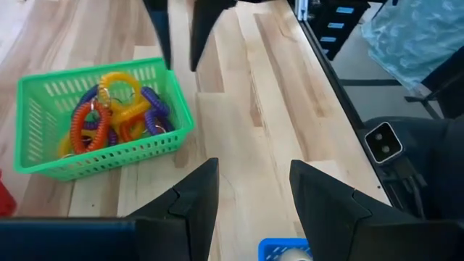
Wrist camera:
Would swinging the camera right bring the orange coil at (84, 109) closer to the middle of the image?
No
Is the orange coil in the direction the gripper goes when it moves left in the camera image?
Yes
